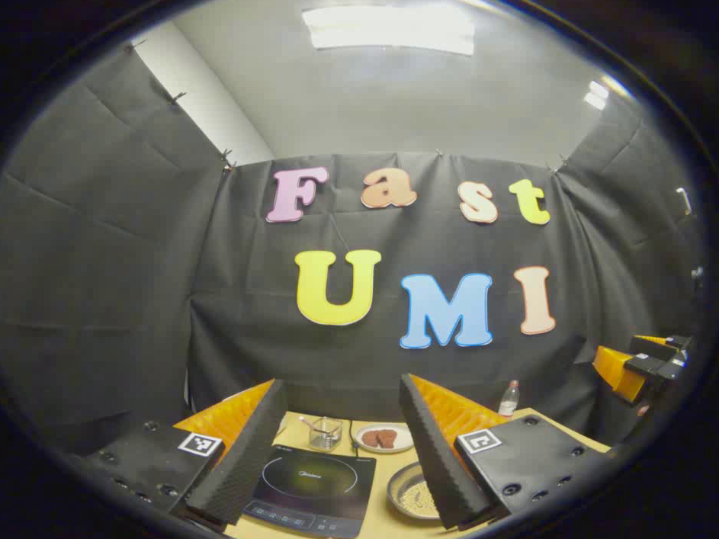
Tell me the distance from the viewpoint to the spot at (209, 431). Use inches. 2.7
For this image, is the spot at (358, 396) less than 50 inches away from the camera? Yep
Which is closer to the camera if you compare the spot at (462, 374) and the spot at (223, 135)? spot at (462, 374)
Would you say the spot at (461, 416) sits under 1.7 inches away from the camera? Nope
